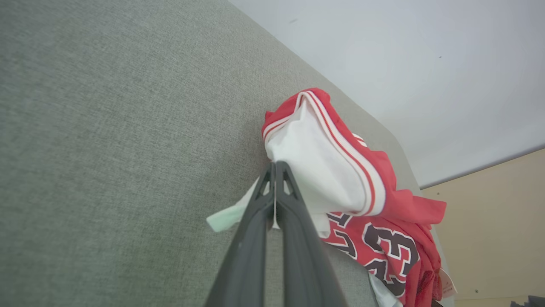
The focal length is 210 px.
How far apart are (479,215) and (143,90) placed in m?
1.24

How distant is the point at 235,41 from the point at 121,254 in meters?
0.25

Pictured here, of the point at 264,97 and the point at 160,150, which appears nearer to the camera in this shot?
the point at 160,150

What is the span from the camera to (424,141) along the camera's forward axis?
0.87 m

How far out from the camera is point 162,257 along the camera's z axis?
123mm

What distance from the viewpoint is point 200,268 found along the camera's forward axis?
135 mm

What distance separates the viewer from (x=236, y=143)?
0.605 ft

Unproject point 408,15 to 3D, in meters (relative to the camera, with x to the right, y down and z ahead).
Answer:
(0.325, -0.353, 0.477)

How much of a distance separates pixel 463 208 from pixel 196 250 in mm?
1210

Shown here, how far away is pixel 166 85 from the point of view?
161 millimetres

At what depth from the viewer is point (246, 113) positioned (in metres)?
0.21

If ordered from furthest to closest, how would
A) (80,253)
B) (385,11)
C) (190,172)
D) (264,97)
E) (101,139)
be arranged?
1. (385,11)
2. (264,97)
3. (190,172)
4. (101,139)
5. (80,253)

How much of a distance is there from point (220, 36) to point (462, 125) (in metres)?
0.98

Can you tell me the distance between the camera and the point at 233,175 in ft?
0.56

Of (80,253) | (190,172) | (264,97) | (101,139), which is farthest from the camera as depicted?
(264,97)

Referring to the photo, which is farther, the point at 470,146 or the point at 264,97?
the point at 470,146

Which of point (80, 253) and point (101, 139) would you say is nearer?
point (80, 253)

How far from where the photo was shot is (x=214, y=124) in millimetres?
176

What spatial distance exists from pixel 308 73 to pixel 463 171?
1.13 metres

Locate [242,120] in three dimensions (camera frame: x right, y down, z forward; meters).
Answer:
(-0.030, -0.041, 0.199)

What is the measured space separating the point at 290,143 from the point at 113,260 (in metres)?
0.12

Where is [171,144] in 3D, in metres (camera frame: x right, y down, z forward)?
(-0.072, -0.013, 0.147)

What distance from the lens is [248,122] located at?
203 mm
